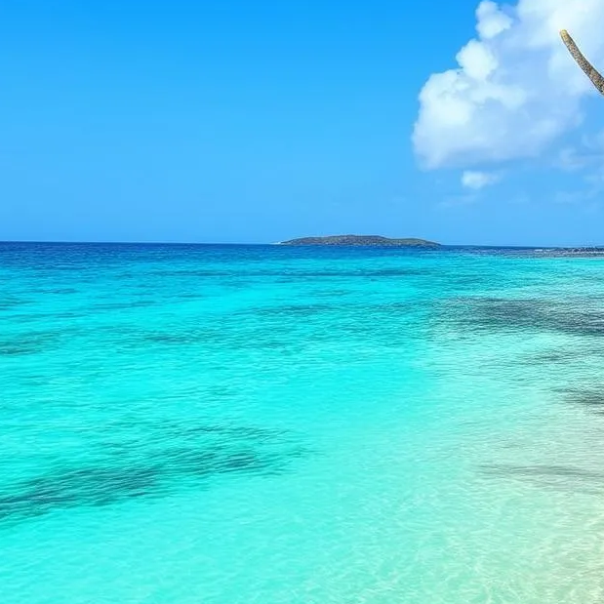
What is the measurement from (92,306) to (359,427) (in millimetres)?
20147

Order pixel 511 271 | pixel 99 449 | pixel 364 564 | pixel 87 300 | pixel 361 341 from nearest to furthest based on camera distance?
1. pixel 364 564
2. pixel 99 449
3. pixel 361 341
4. pixel 87 300
5. pixel 511 271

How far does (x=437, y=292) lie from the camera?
3619 cm

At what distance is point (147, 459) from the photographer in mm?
8793

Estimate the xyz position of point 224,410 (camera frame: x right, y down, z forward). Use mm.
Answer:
(-1036, 1454, 11439)

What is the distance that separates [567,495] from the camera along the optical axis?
7.00 metres

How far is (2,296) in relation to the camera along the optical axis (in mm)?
33029

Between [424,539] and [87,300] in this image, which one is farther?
[87,300]

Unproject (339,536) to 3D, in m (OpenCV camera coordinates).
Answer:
(0.27, 1.72, 6.26)

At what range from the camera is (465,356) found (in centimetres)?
1592

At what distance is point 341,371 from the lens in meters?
14.6

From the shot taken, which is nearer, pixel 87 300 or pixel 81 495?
pixel 81 495

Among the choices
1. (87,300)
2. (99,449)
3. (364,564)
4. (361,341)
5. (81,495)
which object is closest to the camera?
(364,564)

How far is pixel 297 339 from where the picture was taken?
766 inches

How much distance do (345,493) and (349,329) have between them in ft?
46.6

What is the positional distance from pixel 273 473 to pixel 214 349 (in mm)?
9708

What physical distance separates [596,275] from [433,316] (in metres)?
29.3

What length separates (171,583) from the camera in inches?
215

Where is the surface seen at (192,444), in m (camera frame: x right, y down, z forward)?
(-1.21, 1.58, 9.45)

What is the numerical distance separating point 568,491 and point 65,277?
144 ft

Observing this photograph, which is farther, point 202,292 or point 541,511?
point 202,292

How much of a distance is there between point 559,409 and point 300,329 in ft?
37.2

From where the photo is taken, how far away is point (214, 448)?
9.25m
